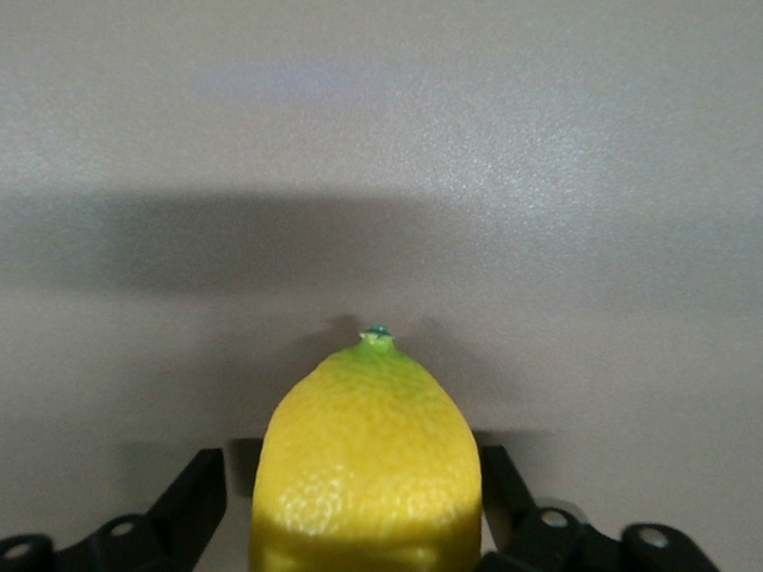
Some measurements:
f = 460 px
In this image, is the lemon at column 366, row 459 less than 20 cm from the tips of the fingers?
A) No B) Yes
B)
